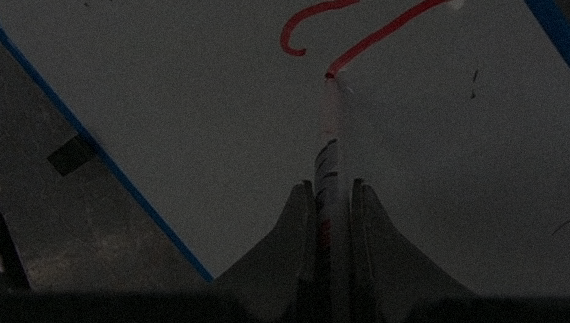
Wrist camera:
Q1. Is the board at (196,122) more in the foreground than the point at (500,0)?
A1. no

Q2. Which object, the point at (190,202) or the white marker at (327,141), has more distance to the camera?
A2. the point at (190,202)

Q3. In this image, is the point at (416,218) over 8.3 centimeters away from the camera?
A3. yes

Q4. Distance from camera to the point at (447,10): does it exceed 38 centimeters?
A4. no

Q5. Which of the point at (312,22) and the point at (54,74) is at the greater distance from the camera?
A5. the point at (54,74)

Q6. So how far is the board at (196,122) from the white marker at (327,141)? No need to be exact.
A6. approx. 9 centimeters

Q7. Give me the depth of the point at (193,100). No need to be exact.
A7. approx. 23 centimeters

